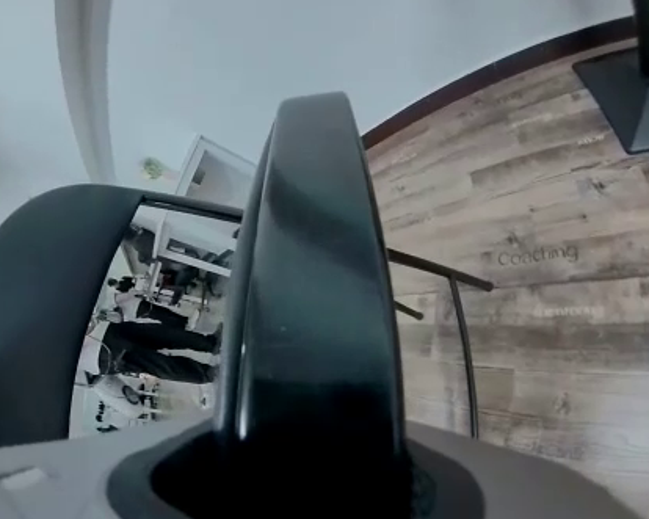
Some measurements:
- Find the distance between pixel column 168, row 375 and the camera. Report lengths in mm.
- 1444 millimetres
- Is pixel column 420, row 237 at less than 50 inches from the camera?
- yes
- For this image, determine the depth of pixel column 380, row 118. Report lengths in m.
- 1.042 metres
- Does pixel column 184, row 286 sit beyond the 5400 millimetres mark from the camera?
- no
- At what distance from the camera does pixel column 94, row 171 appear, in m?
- 1.354 metres
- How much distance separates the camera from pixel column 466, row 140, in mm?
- 784 millimetres
